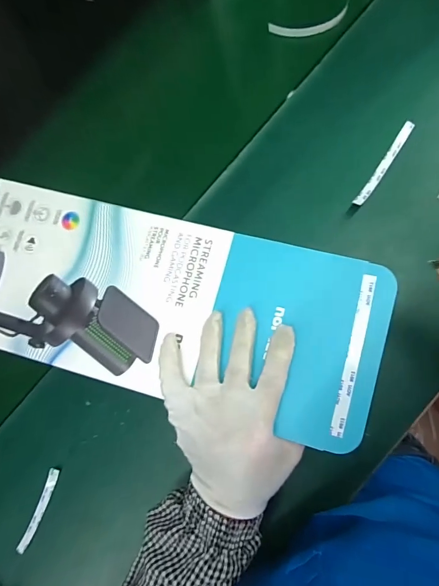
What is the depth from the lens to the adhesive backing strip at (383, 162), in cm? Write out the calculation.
Opposite edges: (412, 122), (356, 206)
Real size parallel to the image plane ≈ 11.2 cm
Size in pixels = √((412 − 356)² + (206 − 122)²) = 101 px
Focal length ≈ 350 px
Distance = focal length × real size ÷ size in pixels = 350 × 11.2 ÷ 101 = 38.8 cm
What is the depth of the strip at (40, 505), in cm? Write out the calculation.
Opposite edges: (57, 468), (20, 555)
Real size parallel to the image plane ≈ 10.6 cm
Size in pixels = √((57 − 20)² + (555 − 468)²) = 95 px
Distance = focal length × real size ÷ size in pixels = 350 × 10.6 ÷ 95 = 39.1 cm
